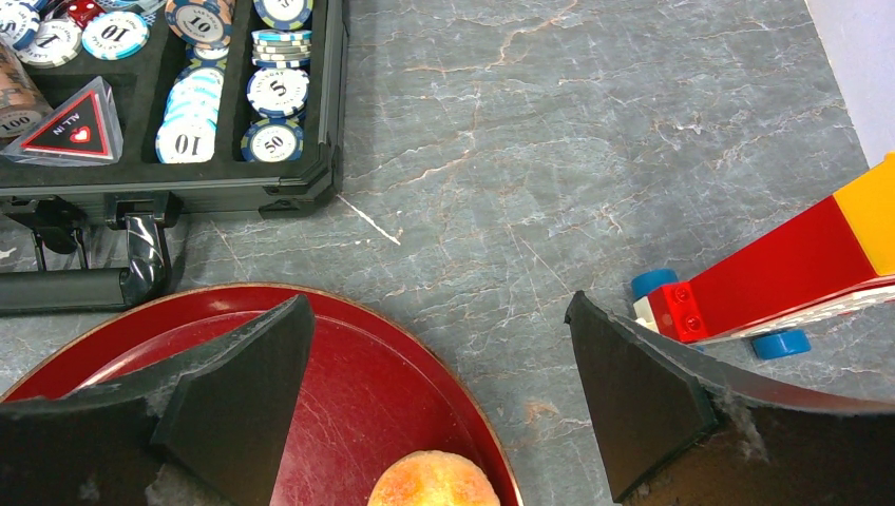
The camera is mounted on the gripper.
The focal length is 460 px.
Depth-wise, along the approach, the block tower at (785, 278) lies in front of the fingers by 2.8cm.
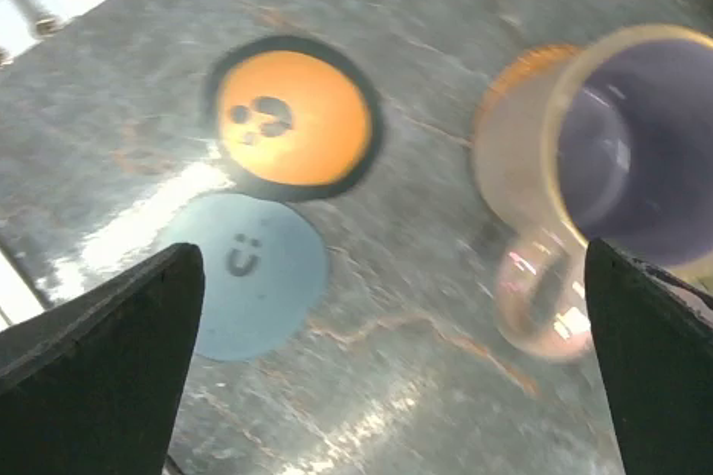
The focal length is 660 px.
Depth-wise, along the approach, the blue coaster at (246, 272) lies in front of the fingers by 9.1cm.
